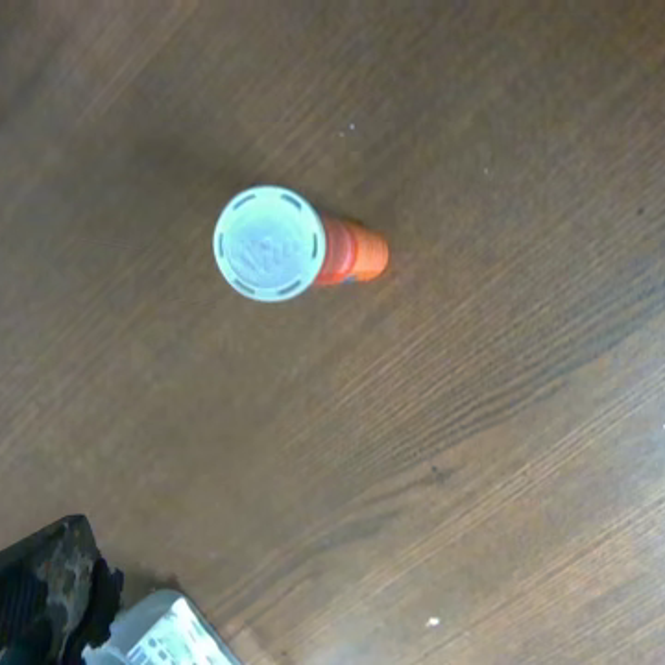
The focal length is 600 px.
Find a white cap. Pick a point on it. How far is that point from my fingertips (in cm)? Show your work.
Where the fingertips would meet: pixel (385, 550), depth ~ 9.5 cm
White cap: pixel (270, 237), depth ~ 18.1 cm
Ahead = object depth - fingertip depth = 18.1 - 9.5 = 8.6 cm
Right of the fingertips ~ -3.5 cm
Down from the fingertips ~ -6.3 cm
Distance = sqrt(ahead**2 + right**2 + down**2) = sqrt(8.6**2 + (-3.5)**2 + (-6.3)**2) = 11.2 cm
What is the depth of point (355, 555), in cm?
33.5
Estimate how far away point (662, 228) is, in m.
0.289
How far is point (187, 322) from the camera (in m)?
0.337
